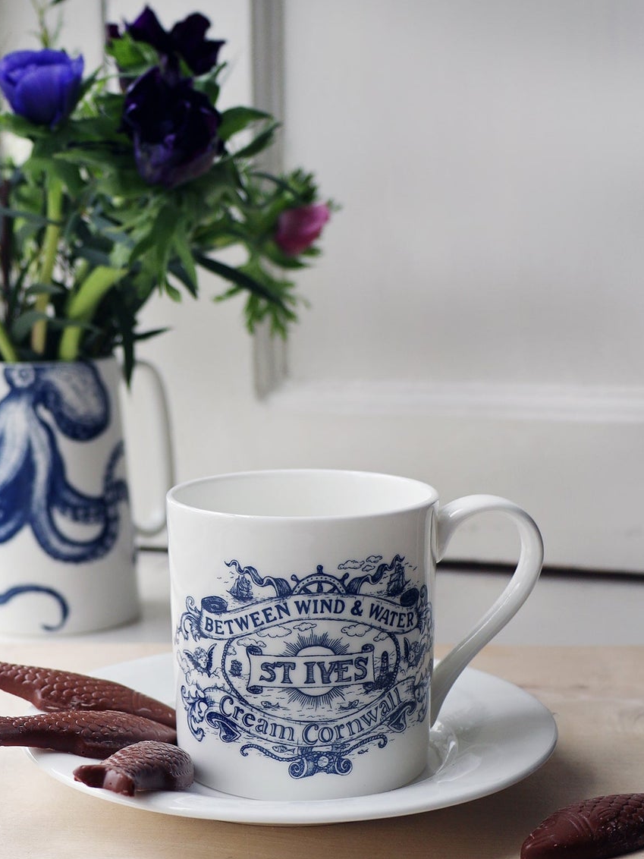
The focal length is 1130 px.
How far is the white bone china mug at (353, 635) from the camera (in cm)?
40.0
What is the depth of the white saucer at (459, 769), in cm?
40.8
